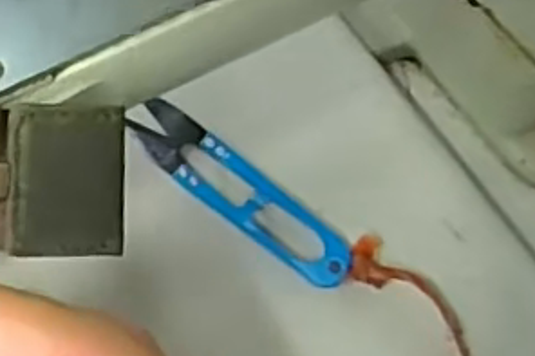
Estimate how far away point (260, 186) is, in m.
0.355
